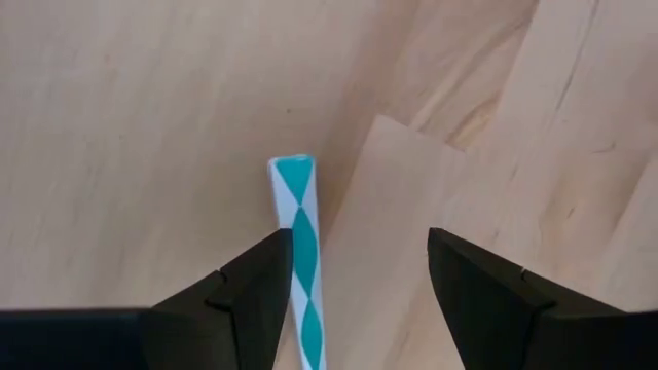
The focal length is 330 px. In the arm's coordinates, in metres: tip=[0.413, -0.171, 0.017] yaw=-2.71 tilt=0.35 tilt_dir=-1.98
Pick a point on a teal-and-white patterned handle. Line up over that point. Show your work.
Teal-and-white patterned handle: pixel (296, 215)
Where the gripper would land: (344, 230)
Offset right in the image: about -0.020 m
Offset up in the image: about 0.009 m
Image right, in the arm's axes = (cos(yaw), sin(yaw)) = (cos(-2.71), sin(-2.71)) = (-0.908, -0.418)
Image up, in the arm's axes = (-sin(yaw), cos(yaw)) = (0.418, -0.908)
Move = offset right * image right + offset up * image up = -0.020 * (-0.908, -0.418) + 0.009 * (0.418, -0.908) = (0.022, 0.000) m
Target = tip + move = (0.413, -0.171) + (0.022, 0.000) = (0.435, -0.171) m
Length of the move = sqrt(0.022^2 + 0.000^2) = 0.022 m
Lined up before the move (within 0.02 m)? 0.022 >= 0.02, so no
